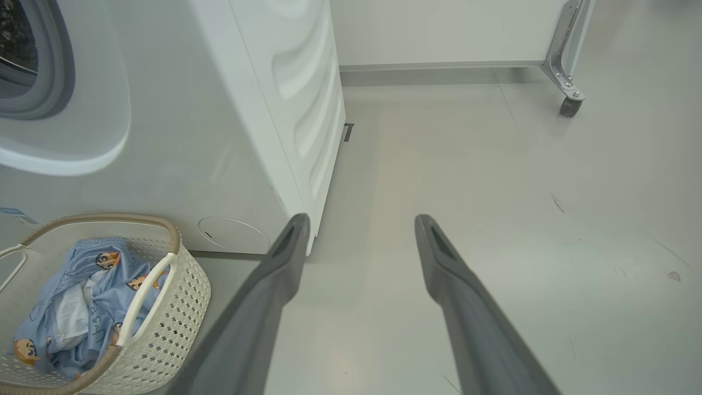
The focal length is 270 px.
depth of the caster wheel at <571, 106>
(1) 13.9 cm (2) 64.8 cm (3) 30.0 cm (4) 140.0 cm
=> (2) 64.8 cm
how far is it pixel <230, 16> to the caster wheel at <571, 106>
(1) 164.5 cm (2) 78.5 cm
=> (2) 78.5 cm
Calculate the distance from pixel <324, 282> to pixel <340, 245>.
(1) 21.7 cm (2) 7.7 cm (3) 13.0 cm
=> (2) 7.7 cm
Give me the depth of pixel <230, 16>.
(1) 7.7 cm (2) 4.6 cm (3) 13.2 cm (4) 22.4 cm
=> (4) 22.4 cm
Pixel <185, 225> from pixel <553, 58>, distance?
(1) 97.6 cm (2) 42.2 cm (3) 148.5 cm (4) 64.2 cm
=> (1) 97.6 cm
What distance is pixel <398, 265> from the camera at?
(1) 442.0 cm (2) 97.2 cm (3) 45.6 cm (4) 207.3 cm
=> (3) 45.6 cm
